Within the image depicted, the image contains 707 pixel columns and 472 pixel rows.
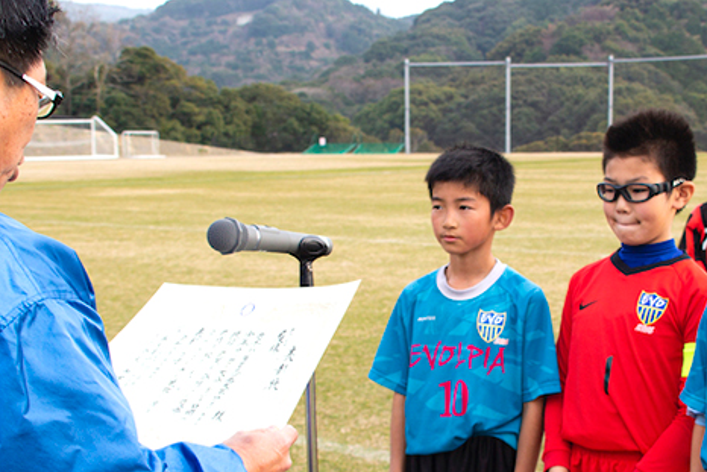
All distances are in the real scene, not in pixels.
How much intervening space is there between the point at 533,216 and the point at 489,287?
1022 cm

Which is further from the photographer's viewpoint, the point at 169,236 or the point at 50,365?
the point at 169,236

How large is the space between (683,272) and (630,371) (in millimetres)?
275

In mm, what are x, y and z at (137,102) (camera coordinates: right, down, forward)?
(-13322, -8234, 51486)

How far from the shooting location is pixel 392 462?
82.5 inches

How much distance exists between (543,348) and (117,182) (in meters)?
19.2

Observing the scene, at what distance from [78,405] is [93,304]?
166 millimetres

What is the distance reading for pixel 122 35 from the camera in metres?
60.1

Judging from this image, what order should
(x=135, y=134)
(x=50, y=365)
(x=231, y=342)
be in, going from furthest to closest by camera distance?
(x=135, y=134), (x=231, y=342), (x=50, y=365)

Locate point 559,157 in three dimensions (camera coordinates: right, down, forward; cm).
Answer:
(939, -360, 3640)

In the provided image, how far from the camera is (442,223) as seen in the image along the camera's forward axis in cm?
213

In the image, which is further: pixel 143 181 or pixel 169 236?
pixel 143 181

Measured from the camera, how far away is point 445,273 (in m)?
2.17

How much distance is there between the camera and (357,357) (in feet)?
16.2

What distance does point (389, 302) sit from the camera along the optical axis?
252 inches

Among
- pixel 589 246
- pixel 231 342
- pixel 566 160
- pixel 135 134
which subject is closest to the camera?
pixel 231 342

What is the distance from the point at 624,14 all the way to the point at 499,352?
6168cm

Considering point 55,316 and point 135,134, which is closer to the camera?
point 55,316

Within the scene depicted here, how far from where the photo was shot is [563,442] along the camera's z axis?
1.95 meters

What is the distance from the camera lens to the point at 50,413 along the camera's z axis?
2.95 feet

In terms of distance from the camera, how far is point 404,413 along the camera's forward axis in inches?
83.1

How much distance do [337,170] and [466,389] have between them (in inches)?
929

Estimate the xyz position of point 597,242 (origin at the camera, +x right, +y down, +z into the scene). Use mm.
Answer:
(2845, 69, 9248)
